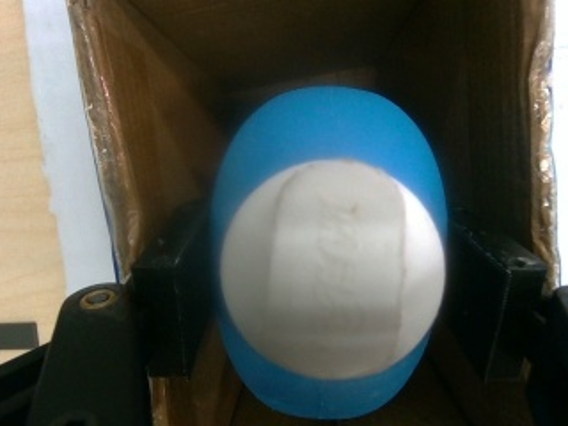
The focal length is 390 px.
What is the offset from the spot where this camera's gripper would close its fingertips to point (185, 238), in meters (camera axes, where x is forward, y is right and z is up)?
(-0.032, -0.030, 0.002)

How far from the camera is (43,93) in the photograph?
0.265m

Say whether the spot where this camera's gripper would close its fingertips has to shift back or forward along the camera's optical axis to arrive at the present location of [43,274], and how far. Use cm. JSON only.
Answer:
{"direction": "forward", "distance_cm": 17.3}

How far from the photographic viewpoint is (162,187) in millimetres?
92

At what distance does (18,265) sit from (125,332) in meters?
0.286

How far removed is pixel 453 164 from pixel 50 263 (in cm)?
28.6

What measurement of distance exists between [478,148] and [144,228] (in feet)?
0.313

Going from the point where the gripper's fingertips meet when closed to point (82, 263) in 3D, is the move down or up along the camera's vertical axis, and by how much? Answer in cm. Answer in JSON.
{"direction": "down", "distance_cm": 2.9}

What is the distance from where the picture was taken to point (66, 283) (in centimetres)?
28.0

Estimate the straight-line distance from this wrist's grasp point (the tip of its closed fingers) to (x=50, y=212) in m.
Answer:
0.245

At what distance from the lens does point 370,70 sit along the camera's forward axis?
223 mm

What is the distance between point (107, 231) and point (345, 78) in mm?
189

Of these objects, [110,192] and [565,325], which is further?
[110,192]

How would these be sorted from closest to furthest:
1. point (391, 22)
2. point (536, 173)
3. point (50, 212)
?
1. point (536, 173)
2. point (391, 22)
3. point (50, 212)

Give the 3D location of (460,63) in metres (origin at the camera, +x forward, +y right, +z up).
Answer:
(0.117, 0.054, 0.046)

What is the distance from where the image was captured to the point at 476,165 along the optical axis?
0.329ft

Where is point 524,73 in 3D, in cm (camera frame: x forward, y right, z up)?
(8.7, 5.4, 3.2)

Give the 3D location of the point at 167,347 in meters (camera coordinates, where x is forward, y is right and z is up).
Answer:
(0.077, -0.023, -0.027)

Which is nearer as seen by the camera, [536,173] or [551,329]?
[551,329]

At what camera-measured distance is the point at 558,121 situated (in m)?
0.235

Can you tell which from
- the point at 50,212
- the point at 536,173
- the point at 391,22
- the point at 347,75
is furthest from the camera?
the point at 50,212

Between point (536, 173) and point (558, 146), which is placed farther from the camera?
point (558, 146)

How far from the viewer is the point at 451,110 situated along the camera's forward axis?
0.423ft

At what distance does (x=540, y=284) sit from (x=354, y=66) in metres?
0.174

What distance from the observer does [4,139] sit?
280 millimetres

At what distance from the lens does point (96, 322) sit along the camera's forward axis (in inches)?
2.60
